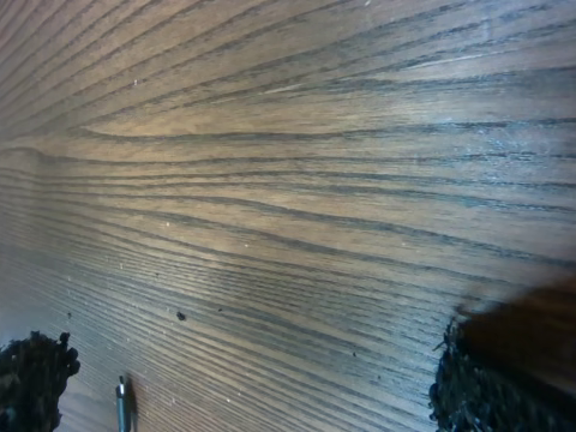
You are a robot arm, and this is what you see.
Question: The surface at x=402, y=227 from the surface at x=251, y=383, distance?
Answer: 89 mm

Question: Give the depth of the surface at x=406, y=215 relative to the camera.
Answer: 99 mm

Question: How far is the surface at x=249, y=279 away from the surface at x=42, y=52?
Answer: 153 mm

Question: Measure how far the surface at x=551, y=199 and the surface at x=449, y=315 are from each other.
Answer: 35 mm

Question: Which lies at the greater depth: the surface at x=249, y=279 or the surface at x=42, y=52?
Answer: the surface at x=42, y=52

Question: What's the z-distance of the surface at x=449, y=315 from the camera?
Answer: 99 mm

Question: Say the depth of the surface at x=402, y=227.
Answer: 100 mm

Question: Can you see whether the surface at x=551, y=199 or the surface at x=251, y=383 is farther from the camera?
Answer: the surface at x=251, y=383

